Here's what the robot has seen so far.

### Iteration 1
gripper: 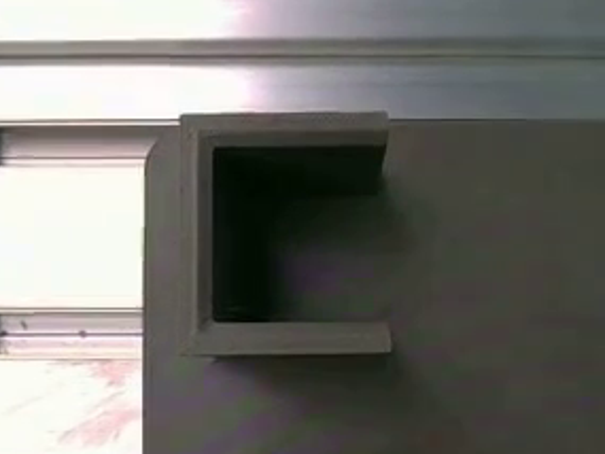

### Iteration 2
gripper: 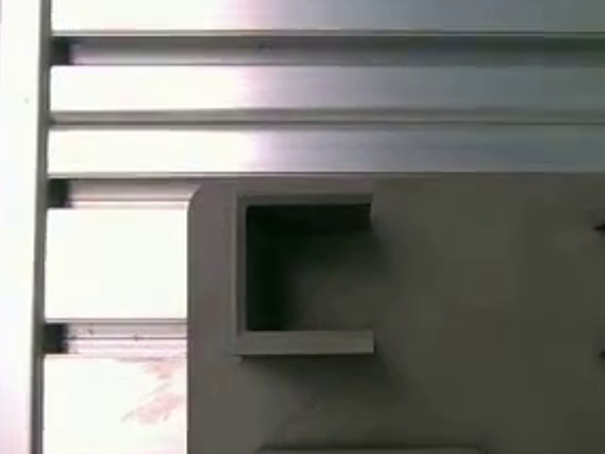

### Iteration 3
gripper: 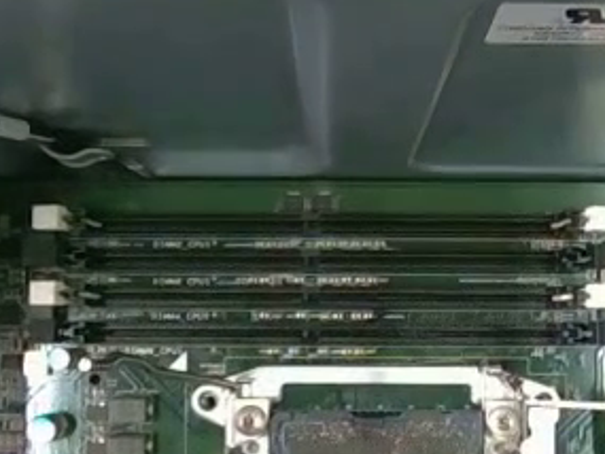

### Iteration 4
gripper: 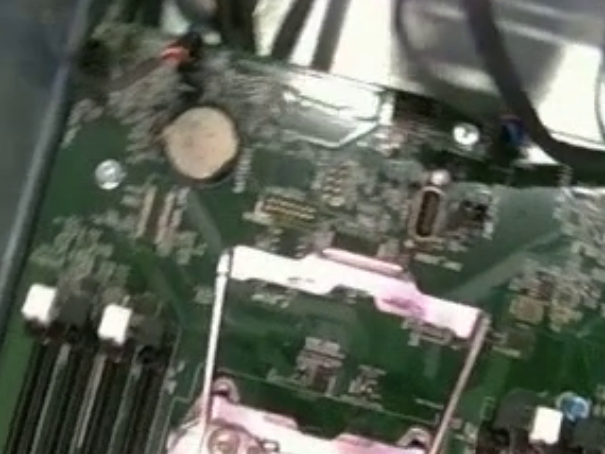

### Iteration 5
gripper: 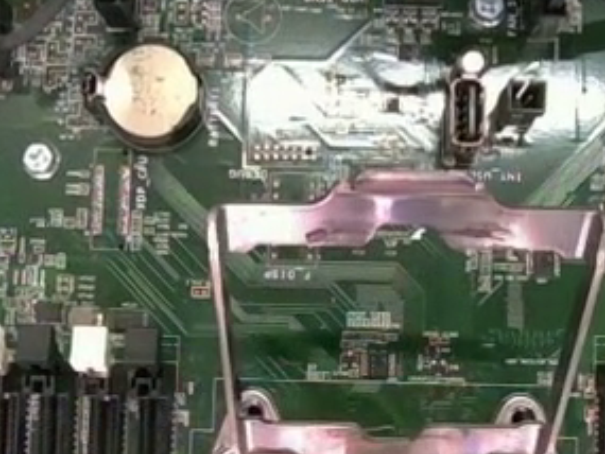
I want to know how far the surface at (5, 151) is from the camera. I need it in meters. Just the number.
0.186
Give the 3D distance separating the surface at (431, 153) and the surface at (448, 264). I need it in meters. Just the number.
0.024
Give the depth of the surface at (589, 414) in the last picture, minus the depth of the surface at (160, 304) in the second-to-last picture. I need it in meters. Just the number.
-0.068
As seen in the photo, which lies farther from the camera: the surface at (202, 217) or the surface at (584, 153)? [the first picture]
surface at (584, 153)
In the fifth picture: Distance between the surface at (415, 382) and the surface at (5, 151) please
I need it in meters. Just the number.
0.101
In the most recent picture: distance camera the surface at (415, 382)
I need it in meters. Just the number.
0.174
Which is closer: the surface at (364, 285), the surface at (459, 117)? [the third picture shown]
surface at (459, 117)
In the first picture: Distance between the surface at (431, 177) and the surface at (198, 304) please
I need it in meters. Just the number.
0.064
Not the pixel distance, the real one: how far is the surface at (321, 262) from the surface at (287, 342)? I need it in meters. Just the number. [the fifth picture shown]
0.019
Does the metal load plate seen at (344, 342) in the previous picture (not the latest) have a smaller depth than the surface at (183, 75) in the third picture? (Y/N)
N
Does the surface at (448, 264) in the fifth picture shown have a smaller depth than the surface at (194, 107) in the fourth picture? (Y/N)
Y
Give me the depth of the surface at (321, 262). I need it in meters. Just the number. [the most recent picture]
0.180
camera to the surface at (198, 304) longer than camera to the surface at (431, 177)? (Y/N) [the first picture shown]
N
